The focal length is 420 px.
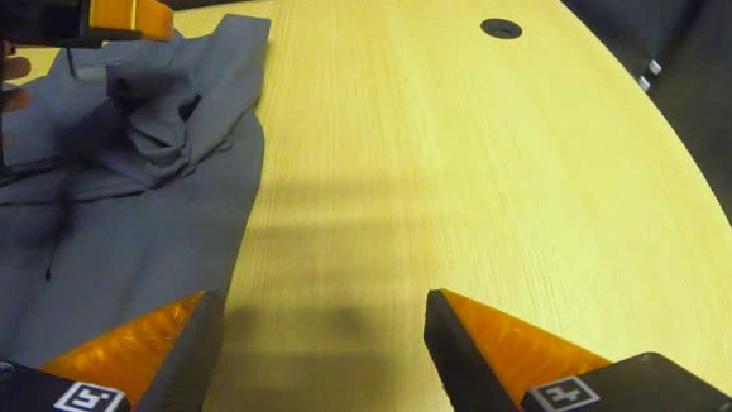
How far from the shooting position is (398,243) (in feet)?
0.969

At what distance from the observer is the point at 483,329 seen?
0.411ft

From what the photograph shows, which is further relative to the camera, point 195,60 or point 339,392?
point 195,60

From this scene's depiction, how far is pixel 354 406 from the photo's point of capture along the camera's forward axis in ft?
0.741

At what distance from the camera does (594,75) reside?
411 mm

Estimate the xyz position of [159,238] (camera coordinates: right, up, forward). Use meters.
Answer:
(-0.158, -0.035, 0.287)

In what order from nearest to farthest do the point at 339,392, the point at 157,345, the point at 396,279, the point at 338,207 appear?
1. the point at 157,345
2. the point at 339,392
3. the point at 396,279
4. the point at 338,207

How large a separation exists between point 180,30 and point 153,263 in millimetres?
407

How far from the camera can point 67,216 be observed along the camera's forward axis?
302 millimetres

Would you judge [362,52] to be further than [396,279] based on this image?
Yes

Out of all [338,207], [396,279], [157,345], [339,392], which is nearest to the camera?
[157,345]

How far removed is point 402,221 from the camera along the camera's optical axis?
1.006 ft

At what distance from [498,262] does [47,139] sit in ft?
1.490

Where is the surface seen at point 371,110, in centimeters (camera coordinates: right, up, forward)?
(0.6, 10.3, 38.0)

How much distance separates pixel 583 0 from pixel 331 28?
44.0 centimetres

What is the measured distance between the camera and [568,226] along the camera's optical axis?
0.979 feet

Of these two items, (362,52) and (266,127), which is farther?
(362,52)

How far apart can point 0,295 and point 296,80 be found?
39.7 cm

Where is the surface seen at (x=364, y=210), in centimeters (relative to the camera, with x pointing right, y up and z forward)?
(-0.1, -0.4, 31.3)

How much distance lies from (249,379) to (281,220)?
139 mm

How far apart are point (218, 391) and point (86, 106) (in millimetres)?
369

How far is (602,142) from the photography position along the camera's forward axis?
0.350 metres

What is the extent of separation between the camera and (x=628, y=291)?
0.262 meters
